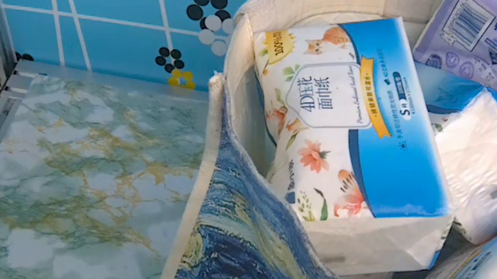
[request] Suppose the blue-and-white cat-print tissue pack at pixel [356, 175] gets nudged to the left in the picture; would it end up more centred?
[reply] yes
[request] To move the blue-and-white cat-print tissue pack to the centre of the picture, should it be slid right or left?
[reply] left
